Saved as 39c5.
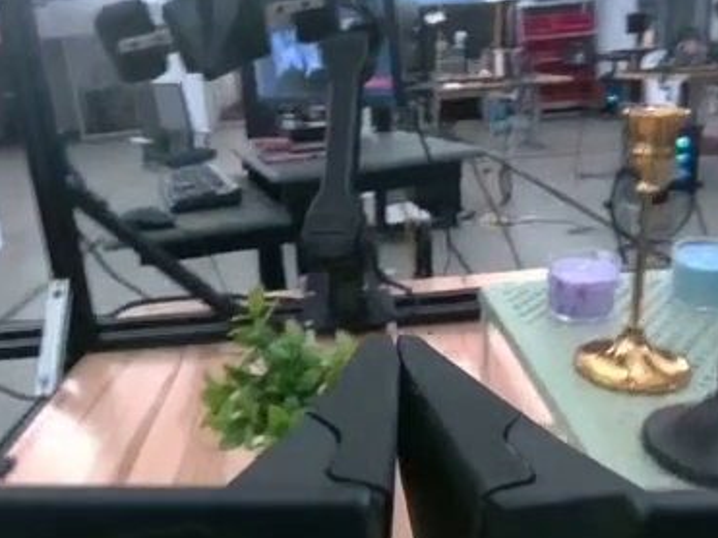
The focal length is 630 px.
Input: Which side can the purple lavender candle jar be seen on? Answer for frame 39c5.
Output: right
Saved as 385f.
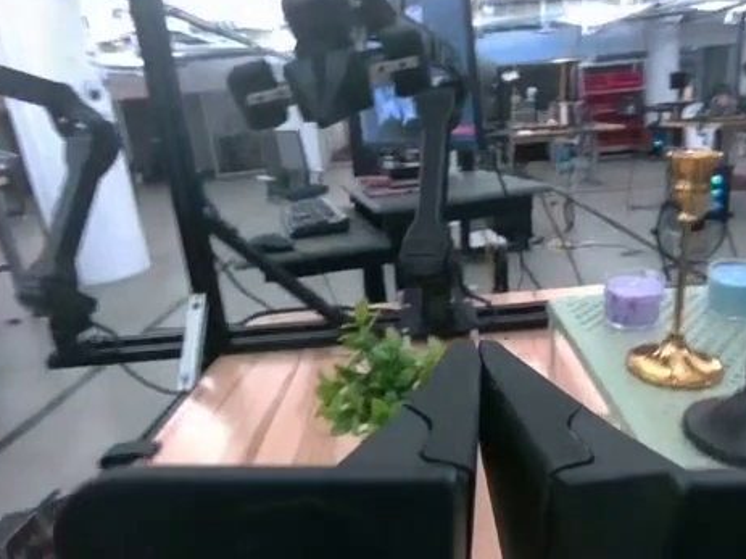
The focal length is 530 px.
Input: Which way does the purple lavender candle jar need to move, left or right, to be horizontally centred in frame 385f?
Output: left
